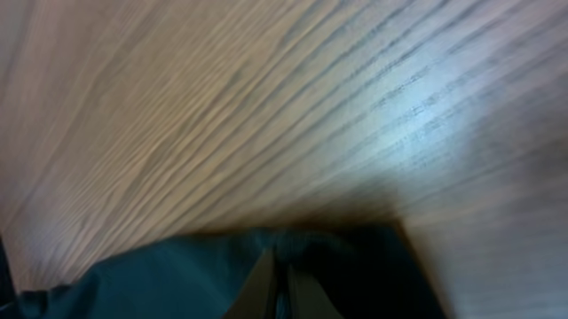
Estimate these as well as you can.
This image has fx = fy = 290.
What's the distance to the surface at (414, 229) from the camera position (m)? 0.13
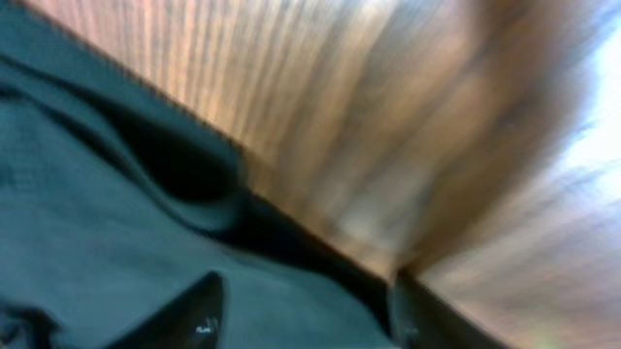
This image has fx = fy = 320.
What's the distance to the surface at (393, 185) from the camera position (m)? 0.07
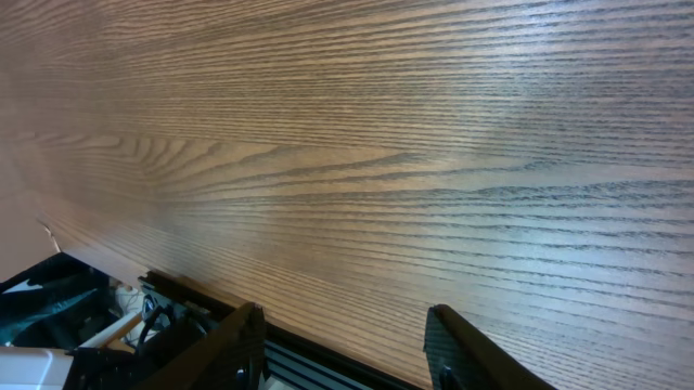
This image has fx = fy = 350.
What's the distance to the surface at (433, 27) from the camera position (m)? 0.18
